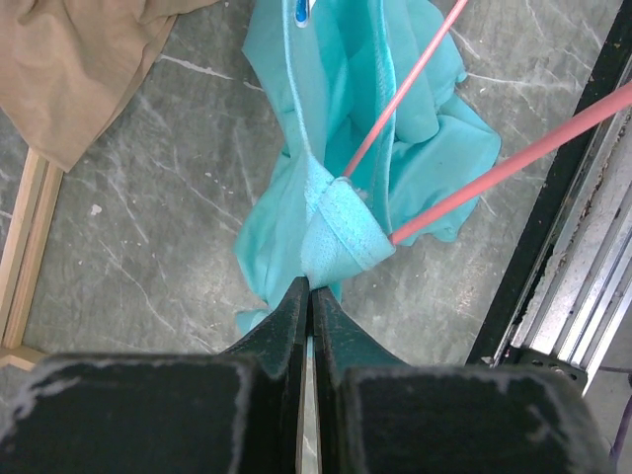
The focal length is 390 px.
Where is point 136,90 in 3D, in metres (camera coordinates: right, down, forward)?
(-0.188, -0.157, 0.404)

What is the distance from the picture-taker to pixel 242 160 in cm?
40.4

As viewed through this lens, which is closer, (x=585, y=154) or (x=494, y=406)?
(x=494, y=406)

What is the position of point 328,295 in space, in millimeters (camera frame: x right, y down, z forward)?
(4, 18, 124)

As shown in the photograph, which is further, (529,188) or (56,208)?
(56,208)

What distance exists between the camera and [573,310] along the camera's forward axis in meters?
0.387

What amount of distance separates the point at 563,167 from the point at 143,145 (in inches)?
17.05

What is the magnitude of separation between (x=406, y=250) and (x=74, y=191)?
368 mm

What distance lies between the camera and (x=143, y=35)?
388 millimetres

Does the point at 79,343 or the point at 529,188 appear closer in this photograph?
the point at 529,188

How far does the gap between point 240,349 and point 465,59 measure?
38.8 cm

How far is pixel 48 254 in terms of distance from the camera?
0.436 metres

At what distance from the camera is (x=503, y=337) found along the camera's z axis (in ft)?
1.321

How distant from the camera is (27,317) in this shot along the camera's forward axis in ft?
1.457

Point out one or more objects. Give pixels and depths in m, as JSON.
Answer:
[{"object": "t-shirt", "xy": [341, 237], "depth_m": 0.128}]

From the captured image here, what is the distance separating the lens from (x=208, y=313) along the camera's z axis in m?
0.424

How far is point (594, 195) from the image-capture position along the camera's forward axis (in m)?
0.380

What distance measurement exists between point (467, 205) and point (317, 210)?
29.2 cm
